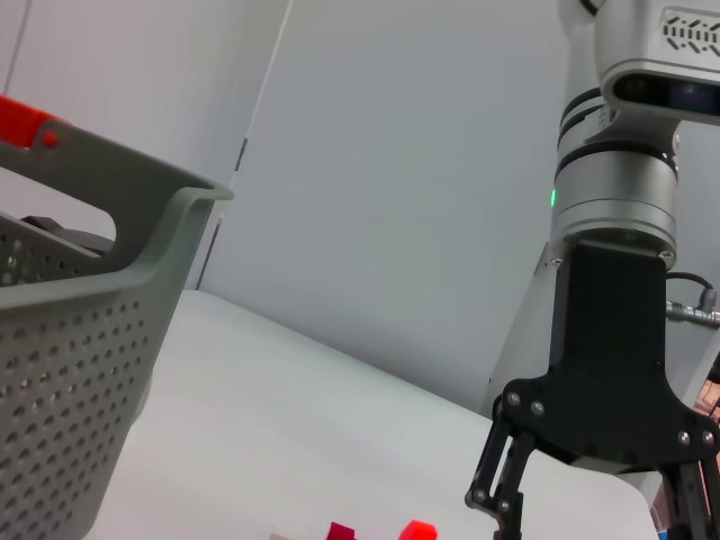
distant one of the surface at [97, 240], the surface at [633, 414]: The surface at [97, 240].
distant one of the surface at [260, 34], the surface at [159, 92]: The surface at [260, 34].
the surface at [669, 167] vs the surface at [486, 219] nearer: The surface at [669, 167].
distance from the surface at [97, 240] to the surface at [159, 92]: 11.1 inches.
